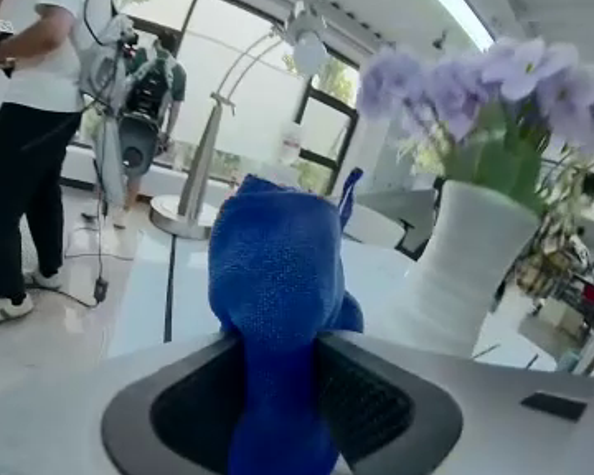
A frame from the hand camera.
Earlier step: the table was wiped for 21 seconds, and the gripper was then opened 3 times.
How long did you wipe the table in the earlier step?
21 seconds

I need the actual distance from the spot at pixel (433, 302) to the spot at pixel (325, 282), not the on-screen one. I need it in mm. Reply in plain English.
approx 82 millimeters

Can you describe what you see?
A gripper holds a bunched-up blue cloth over a white table with a lamp and a white vase of purple flowers, while people stand in the bright room behind.

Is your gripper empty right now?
No, it's holding something.

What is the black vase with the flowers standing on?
The vase is white, not black; it stands on a white table.

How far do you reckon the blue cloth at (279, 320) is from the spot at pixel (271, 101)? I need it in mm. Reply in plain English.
Best guess: 3270 millimeters.

